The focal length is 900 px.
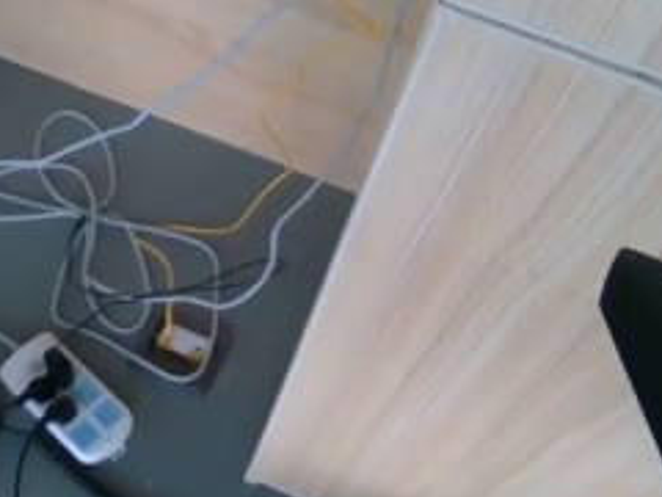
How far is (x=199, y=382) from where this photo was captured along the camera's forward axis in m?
1.001

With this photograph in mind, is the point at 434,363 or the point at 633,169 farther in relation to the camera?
the point at 434,363

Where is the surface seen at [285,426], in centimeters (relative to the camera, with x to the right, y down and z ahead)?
(-4.1, 15.6, 79.4)

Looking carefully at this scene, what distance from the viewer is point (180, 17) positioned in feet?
3.328

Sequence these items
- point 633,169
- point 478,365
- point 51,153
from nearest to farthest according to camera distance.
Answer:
point 633,169 → point 478,365 → point 51,153

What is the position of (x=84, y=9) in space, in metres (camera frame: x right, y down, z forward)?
(-0.288, -0.278, 1.050)

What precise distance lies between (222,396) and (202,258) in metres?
0.169

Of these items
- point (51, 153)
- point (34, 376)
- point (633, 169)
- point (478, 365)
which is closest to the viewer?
point (633, 169)

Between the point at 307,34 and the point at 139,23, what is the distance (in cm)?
20.3

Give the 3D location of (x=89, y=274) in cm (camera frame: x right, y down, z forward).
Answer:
(-27.9, 3.0, 102.7)

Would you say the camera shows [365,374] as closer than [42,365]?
Yes

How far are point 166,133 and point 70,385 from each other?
1.165 feet

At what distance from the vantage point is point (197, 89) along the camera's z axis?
3.591 feet

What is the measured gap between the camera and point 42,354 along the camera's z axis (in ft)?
3.060

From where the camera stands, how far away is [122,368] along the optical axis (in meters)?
0.988

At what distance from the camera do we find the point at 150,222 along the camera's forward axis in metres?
1.075

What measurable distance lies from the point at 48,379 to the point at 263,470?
251 millimetres

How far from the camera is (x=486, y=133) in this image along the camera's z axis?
46.2 centimetres

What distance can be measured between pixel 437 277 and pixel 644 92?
0.595 ft

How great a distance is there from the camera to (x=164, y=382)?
992mm

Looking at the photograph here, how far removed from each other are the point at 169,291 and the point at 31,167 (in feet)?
0.771

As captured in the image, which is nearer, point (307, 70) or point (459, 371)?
point (459, 371)

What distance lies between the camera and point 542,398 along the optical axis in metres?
0.633
